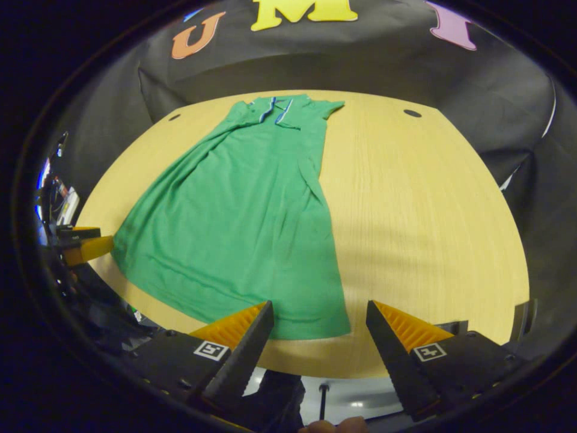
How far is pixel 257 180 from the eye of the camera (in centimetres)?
26.9

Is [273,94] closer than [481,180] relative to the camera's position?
No

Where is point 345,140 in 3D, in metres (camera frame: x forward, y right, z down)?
(0.309, 0.097, -0.156)

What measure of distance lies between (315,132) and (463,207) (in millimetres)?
295

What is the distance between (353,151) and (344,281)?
0.231m

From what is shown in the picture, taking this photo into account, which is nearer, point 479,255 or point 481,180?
point 479,255

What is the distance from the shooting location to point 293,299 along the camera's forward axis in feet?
0.565

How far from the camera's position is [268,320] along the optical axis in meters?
0.132

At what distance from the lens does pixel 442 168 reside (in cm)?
24.7

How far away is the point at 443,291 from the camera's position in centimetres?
14.5

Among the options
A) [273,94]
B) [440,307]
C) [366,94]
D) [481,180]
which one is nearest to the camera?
[440,307]

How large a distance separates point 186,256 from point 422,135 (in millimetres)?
502

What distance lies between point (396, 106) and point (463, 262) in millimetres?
522

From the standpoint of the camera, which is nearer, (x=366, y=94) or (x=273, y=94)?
(x=366, y=94)

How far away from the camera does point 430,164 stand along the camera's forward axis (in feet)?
0.840

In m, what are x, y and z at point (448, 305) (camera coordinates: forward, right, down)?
(0.134, 0.171, 0.113)

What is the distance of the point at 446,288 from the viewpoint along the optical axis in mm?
146

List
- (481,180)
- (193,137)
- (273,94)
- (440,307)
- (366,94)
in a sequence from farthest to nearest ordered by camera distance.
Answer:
(273,94), (366,94), (193,137), (481,180), (440,307)

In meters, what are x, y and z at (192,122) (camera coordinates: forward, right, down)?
(0.473, -0.311, -0.321)

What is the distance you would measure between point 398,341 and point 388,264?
121 millimetres

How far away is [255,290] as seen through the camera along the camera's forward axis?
18.3cm

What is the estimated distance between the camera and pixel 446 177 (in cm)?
23.5

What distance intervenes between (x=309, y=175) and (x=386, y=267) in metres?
0.169
